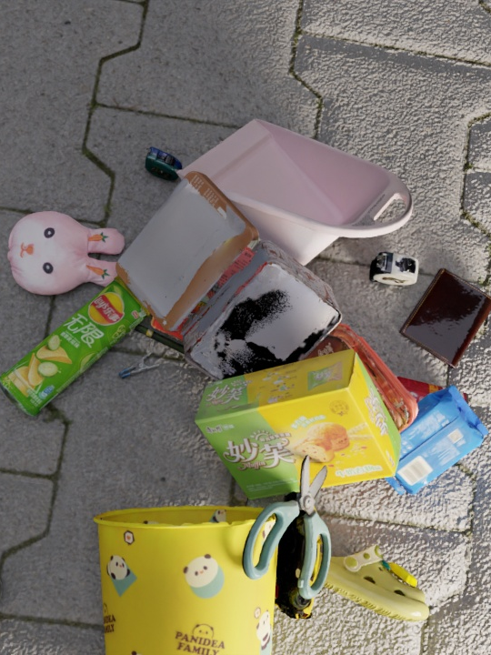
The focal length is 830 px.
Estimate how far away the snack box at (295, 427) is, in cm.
102.8
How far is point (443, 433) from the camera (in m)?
1.097
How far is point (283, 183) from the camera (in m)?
1.068
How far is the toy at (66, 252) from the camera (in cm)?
116.1
